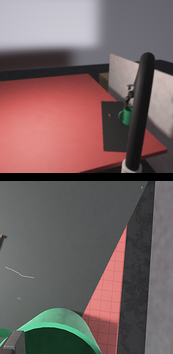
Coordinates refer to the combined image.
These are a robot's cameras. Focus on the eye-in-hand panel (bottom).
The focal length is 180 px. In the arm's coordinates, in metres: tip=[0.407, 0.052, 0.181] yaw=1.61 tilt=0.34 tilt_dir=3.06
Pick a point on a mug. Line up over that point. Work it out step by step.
Mug: at (43, 335)
Spot straight below the gripper: (82, 317)
Error right in the image ≈ -0.047 m
Error up in the image ≈ -0.021 m
Image right, in the arm's axes = (cos(yaw), sin(yaw)) = (cos(1.61), sin(1.61)) = (-0.039, 0.999)
Image up, in the arm's axes = (-sin(yaw), cos(yaw)) = (-0.999, -0.039)
Move = error right × image right + error up × image up = -0.047 × (-0.039, 0.999) + (-0.021) × (-0.999, -0.039) = (0.023, -0.046) m
Goal = tip + move = (0.407, 0.052) + (0.023, -0.046) = (0.430, 0.006) m
Length of the move = √(0.023² + (-0.046)²) = 0.051 m
Lined up before moving (within 0.02 m)? 0.051 ≥ 0.02, so no
